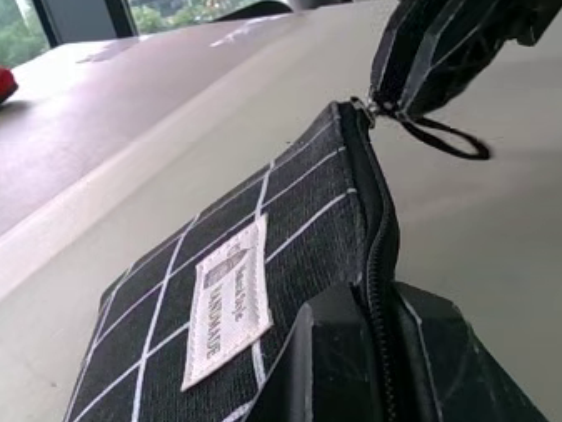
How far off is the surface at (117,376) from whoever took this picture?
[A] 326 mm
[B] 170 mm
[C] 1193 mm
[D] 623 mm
B
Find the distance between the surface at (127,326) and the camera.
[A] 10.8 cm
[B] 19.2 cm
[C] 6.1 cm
B
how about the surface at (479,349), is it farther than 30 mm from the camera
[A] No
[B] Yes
B
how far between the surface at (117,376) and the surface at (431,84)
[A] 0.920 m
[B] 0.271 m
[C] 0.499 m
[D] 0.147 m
D
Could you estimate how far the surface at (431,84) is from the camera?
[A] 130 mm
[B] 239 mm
B
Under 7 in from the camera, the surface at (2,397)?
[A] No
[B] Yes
A
